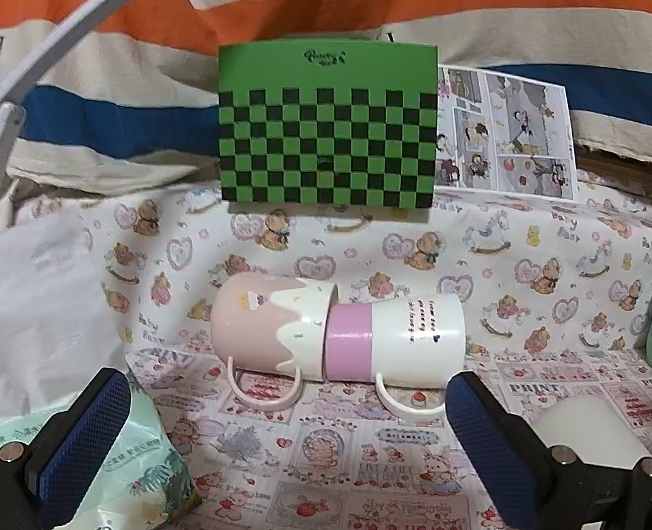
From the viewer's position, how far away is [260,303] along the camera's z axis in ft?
0.905

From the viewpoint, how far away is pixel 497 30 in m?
0.362

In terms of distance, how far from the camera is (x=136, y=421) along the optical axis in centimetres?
16.0

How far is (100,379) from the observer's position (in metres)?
0.088

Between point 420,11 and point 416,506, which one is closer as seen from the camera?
point 416,506

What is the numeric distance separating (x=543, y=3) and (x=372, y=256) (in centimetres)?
40.8

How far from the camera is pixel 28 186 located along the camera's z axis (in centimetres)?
32.6

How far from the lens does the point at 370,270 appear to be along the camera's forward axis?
1.088 ft

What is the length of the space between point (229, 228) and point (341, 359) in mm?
146

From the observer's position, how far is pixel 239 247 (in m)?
0.323

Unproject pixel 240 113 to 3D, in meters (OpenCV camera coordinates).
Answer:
(-0.065, -0.119, 0.271)

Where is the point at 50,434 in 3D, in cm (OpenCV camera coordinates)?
(-6.4, 4.1, 6.4)

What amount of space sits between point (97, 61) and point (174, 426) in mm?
351

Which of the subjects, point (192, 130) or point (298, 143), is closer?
point (298, 143)

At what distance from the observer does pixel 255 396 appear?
10.93 inches

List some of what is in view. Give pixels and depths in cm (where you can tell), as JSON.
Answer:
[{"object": "green checkered box", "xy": [327, 127], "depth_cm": 27.2}, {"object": "comic sheet", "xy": [506, 133], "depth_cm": 38.6}, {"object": "white cup", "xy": [592, 436]}, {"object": "tissue pack", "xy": [123, 466], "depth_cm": 13.6}]

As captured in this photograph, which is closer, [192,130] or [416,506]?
[416,506]

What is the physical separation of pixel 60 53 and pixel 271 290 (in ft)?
0.747
